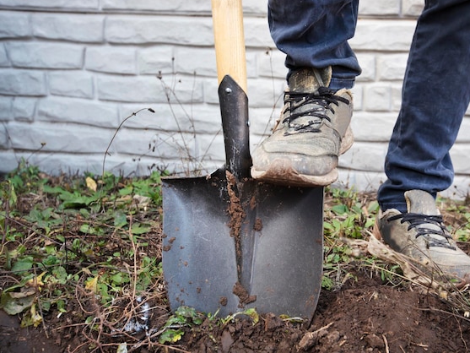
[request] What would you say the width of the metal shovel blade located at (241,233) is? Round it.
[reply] Roughly 22 centimeters
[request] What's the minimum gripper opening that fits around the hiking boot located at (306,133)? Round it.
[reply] Roughly 10 centimeters
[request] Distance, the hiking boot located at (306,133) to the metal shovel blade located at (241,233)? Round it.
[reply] Roughly 16 centimeters
